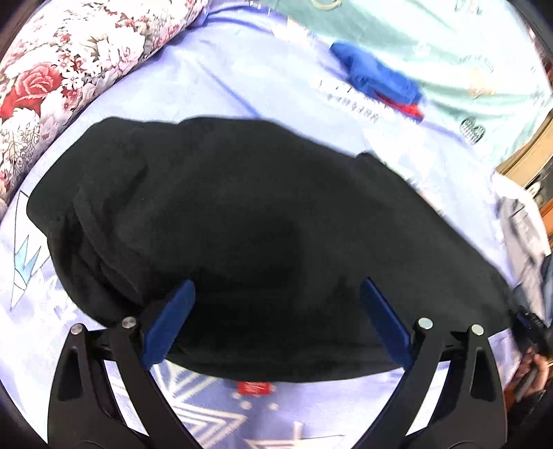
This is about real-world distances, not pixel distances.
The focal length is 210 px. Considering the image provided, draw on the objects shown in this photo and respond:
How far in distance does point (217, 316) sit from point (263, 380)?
52mm

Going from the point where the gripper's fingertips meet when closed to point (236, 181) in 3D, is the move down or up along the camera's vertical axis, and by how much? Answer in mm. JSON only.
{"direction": "up", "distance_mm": 59}

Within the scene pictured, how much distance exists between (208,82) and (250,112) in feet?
0.28

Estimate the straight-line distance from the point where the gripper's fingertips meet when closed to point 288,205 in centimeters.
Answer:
4.5

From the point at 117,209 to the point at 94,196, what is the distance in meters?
0.02

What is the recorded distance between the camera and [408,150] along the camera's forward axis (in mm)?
320

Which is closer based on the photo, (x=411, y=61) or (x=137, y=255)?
(x=137, y=255)

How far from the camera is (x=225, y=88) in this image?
240mm

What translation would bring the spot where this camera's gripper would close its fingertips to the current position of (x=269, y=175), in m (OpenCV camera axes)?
(-0.004, -0.064, 0.009)

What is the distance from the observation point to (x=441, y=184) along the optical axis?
1.055 feet

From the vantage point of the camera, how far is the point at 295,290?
0.12 meters

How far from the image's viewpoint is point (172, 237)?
0.11m

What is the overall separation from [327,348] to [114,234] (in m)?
0.15

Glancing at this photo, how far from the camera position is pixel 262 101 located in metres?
0.25

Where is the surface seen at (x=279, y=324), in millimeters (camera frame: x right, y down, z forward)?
(2, 62, 114)

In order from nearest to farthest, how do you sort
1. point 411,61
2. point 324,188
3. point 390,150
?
point 324,188, point 390,150, point 411,61

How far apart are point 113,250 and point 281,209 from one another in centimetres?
10.9

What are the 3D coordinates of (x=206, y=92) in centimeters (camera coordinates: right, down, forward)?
(-9.1, -16.5, 22.9)

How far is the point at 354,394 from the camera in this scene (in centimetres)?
11.3

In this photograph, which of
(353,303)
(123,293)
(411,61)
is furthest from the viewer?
(411,61)

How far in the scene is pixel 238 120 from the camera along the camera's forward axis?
14.7cm

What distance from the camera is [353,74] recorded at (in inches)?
12.39

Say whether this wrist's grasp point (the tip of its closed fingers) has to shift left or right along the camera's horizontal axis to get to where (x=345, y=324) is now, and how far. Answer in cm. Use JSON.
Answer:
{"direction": "right", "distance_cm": 4.5}

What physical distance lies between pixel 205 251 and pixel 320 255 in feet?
0.23

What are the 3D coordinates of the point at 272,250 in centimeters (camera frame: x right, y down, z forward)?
(-0.3, 1.9, 12.8)

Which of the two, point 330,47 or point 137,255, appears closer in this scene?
point 137,255

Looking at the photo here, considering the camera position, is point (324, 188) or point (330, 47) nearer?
point (324, 188)
